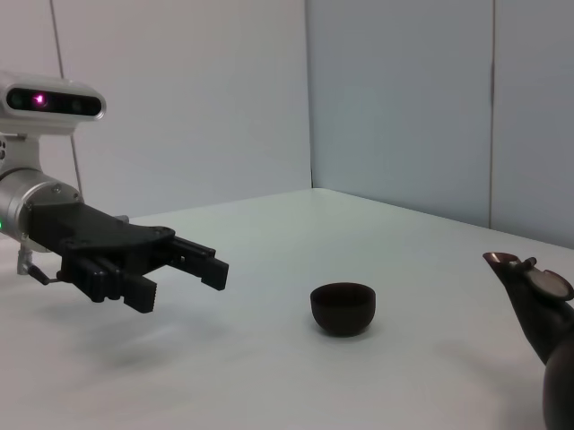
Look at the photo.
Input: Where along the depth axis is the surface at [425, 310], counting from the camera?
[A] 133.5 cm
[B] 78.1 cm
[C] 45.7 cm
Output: [C]
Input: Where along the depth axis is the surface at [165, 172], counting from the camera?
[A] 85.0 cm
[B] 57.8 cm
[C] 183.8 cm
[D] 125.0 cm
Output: [A]
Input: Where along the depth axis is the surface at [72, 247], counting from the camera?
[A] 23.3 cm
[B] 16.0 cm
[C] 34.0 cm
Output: [C]
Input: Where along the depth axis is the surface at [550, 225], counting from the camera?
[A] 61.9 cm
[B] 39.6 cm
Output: [A]
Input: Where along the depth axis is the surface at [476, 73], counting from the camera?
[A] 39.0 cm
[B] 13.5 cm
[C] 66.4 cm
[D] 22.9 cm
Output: [C]
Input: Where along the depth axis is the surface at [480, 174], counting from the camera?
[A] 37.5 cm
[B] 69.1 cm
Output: [B]
